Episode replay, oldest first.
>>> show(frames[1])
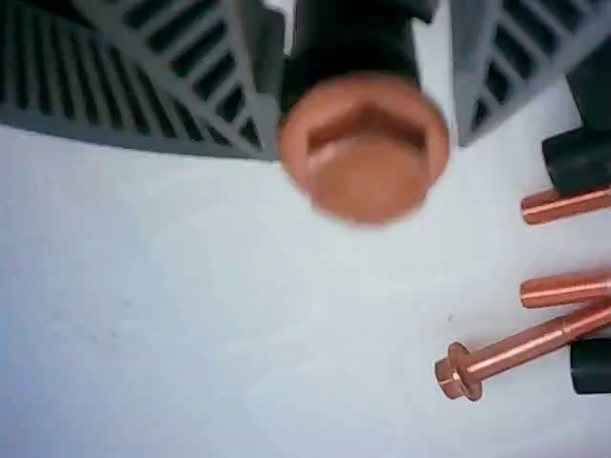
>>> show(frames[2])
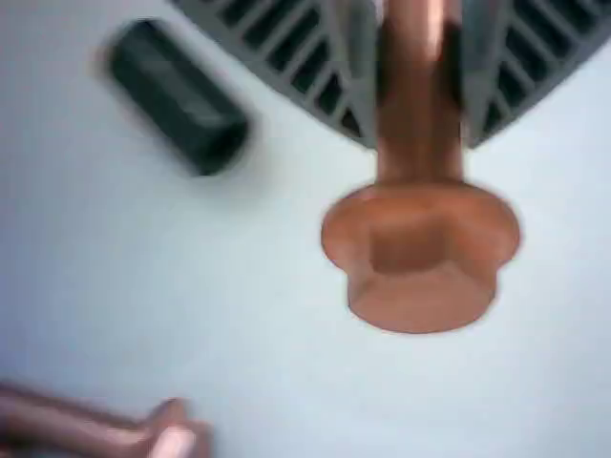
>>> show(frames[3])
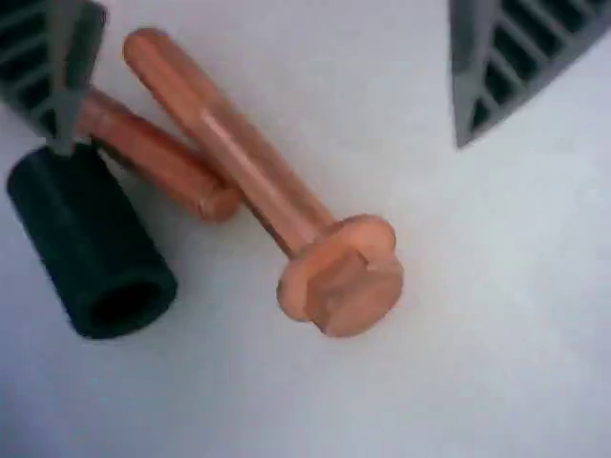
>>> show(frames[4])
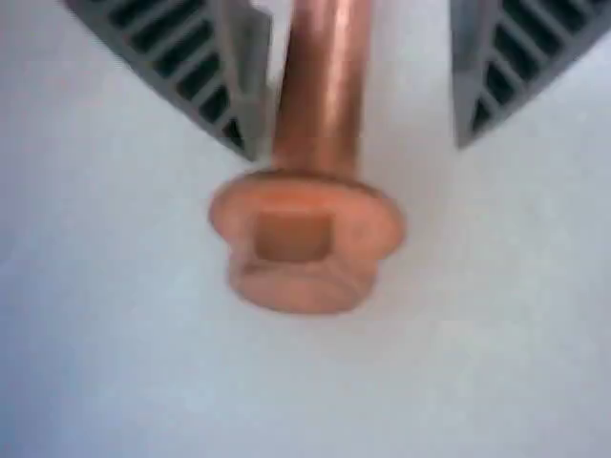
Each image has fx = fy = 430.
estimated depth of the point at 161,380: 15.3 centimetres.
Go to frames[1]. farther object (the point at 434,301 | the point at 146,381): The point at 434,301.
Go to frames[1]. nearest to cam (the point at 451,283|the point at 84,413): The point at 84,413.
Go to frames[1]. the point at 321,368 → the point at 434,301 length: 8.6 centimetres.
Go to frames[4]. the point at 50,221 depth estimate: 13.5 centimetres.
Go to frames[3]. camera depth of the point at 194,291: 15.7 centimetres.
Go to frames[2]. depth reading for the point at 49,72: 18.9 centimetres.
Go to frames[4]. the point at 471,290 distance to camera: 14.4 centimetres.
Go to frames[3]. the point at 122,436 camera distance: 15.7 centimetres.
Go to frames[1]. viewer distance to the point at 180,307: 27.0 centimetres.
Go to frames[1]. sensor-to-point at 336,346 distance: 27.0 centimetres.
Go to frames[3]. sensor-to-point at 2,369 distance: 14.3 centimetres.
